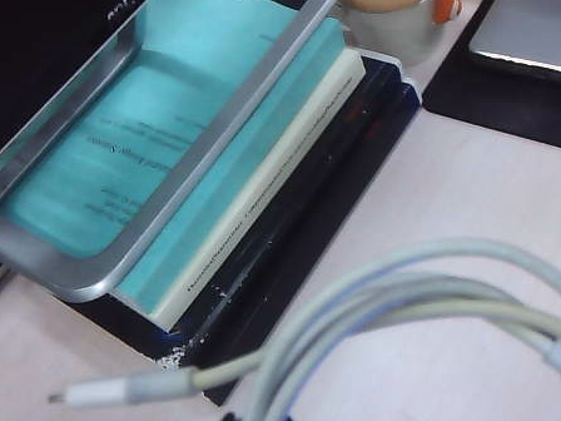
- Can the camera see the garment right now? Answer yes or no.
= no
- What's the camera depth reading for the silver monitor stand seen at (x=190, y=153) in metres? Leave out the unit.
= 0.381
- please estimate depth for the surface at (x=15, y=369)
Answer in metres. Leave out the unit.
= 0.451
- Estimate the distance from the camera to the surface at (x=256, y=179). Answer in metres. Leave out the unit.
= 0.398
